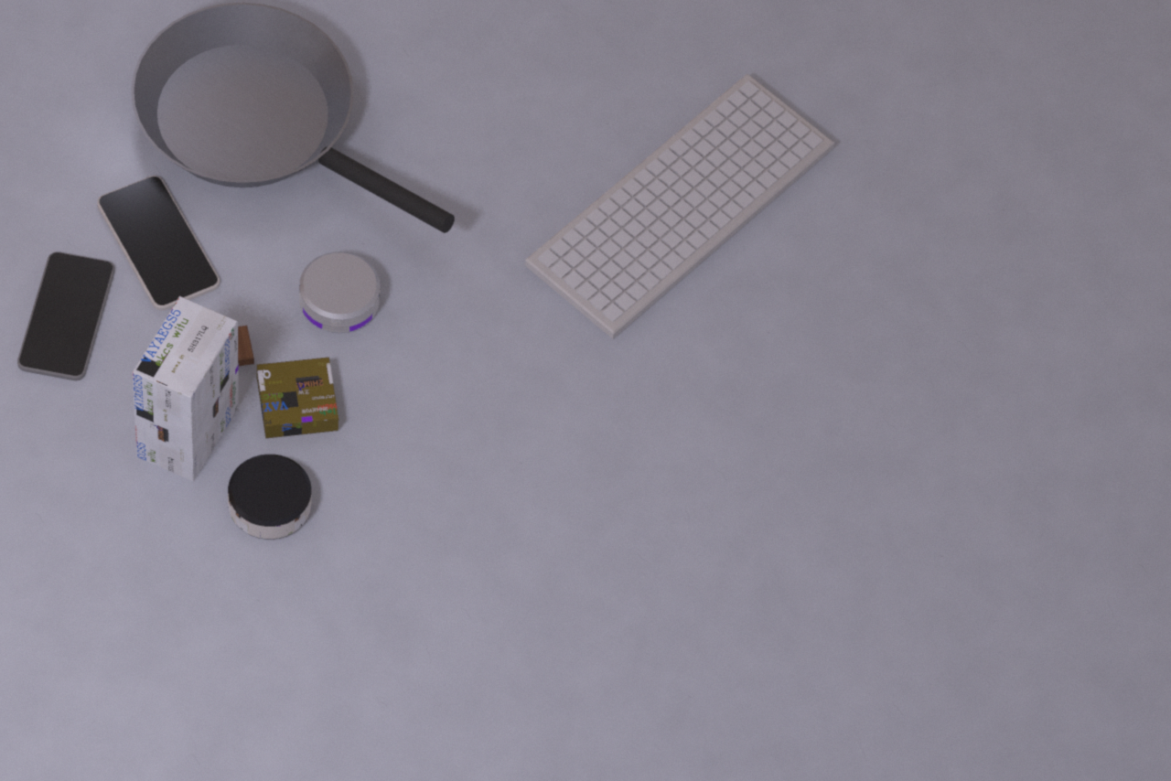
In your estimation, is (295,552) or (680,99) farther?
(680,99)

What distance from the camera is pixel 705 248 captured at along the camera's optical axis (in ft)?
12.70

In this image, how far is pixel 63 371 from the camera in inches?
147.04

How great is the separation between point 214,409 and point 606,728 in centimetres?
51.3

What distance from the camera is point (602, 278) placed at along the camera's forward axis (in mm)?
3837

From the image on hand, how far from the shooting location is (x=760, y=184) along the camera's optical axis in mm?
3920

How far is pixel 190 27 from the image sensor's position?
394.5 cm

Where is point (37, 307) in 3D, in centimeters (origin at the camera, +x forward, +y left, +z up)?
(377.3, 57.5, 8.7)

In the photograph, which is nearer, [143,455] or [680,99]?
[143,455]

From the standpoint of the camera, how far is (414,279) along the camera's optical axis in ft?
12.59

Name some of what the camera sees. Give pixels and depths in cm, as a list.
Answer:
- phone (157, 242): 382.6 cm
- can (339, 292): 378.0 cm

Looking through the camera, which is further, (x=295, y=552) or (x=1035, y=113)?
(x=1035, y=113)

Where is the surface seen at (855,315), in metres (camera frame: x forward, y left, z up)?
(3.858, -0.290, 0.080)

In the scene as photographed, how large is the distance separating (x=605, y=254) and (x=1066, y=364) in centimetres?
50.7

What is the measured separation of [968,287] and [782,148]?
10.11 inches

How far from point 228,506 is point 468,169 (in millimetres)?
496

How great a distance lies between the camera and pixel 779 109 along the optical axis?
397.0cm

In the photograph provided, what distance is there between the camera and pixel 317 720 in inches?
140.17
